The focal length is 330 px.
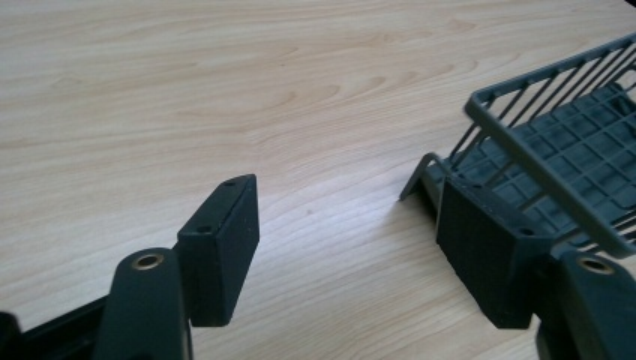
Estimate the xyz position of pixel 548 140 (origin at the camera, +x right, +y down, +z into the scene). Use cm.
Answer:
(20.1, -3.5, 28.2)

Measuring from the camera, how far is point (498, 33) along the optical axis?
39.2cm

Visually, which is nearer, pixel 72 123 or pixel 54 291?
pixel 54 291

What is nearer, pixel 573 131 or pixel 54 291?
pixel 54 291

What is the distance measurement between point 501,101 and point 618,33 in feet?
0.886

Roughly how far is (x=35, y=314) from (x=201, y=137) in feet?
0.473

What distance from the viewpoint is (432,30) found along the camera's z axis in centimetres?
37.5

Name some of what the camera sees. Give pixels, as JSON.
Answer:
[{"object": "wire basket", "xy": [554, 141]}]

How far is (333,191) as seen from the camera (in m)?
0.240

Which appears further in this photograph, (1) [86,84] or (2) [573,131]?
(2) [573,131]

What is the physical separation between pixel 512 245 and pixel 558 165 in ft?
0.836

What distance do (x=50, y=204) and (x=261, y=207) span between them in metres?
0.134

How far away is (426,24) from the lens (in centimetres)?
38.2

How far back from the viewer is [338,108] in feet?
0.937

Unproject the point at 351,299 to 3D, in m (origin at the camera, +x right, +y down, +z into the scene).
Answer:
(0.021, 0.073, 0.200)

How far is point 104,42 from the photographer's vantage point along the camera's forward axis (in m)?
0.293

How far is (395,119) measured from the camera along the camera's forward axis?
0.288 metres

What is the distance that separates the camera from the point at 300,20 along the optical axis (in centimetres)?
35.2
